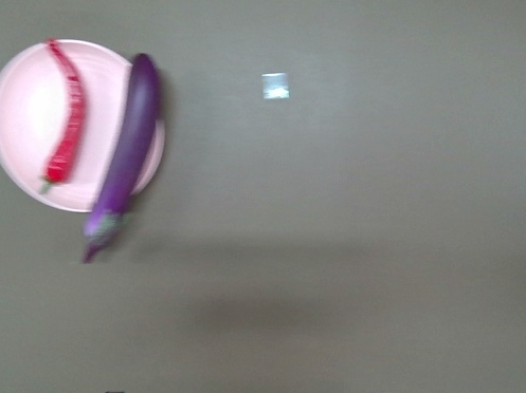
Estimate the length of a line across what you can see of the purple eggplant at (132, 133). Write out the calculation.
Physical size ≈ 22.8 cm
Edges: (98, 252), (153, 64)
Size in the image = √((153 - 98)² + (252 - 64)²) = 196 px
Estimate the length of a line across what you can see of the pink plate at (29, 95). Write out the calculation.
Physical size ≈ 19.3 cm
Edges: (33, 196), (72, 40)
Size in the image = √((72 - 33)² + (196 - 40)²) = 161 px
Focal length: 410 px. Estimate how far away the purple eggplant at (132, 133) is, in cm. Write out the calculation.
Distance = focal length · physical size / size in the image = 410 · 22.8 / 196 = 47.7 cm
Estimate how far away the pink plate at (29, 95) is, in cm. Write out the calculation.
Distance = focal length · physical size / size in the image = 410 · 19.3 / 161 = 49.1 cm
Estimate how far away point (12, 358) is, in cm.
57.5
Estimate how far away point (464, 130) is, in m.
0.527
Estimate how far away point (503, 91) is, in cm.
51.8
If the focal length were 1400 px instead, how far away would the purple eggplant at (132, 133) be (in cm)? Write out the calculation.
Distance = focal length · physical size / size in the image = 1400 · 22.8 / 196 = 162.9 cm
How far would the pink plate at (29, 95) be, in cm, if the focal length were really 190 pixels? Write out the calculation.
Distance = focal length · physical size / size in the image = 190 · 19.3 / 161 = 22.8 cm
